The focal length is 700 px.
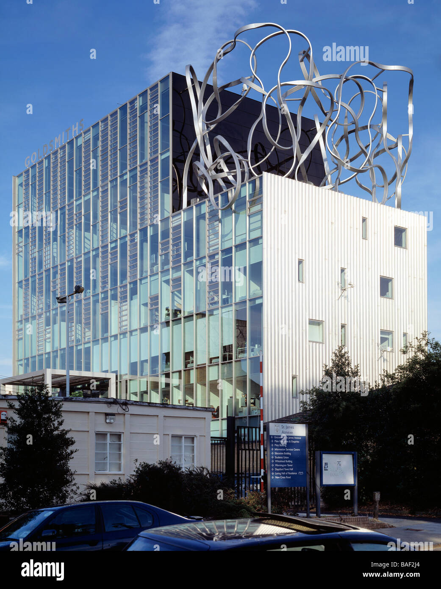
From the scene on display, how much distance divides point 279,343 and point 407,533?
18697 mm

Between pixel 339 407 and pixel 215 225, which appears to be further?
pixel 215 225

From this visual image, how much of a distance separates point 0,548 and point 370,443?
1762 cm

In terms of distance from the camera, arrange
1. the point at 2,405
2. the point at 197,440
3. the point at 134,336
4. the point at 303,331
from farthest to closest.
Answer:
the point at 134,336
the point at 303,331
the point at 197,440
the point at 2,405

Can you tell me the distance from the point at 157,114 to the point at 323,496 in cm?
2880

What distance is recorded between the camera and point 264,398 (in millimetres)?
34438

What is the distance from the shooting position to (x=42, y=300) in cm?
5581

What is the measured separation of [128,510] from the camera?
1137 centimetres

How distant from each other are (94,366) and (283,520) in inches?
1718

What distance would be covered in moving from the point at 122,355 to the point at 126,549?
41.1 m

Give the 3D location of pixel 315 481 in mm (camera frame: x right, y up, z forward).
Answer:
(2550, -5026, 18828)

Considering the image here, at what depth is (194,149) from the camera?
42.2 m

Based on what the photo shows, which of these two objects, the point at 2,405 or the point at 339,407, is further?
the point at 339,407

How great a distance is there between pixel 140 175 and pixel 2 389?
57.7 feet

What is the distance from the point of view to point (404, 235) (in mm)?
42531

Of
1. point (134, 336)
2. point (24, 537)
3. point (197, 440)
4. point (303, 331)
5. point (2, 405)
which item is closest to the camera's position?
point (24, 537)

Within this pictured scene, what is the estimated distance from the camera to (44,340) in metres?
54.3

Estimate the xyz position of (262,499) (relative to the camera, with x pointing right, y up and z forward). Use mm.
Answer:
(1231, -6011, 20562)

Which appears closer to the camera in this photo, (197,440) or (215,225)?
(197,440)

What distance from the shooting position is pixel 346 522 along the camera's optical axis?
17.8 m

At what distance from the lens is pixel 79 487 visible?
820 inches

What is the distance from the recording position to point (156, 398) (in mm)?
42375

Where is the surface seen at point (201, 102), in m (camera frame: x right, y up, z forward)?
(-1.05, 10.34, 37.78)
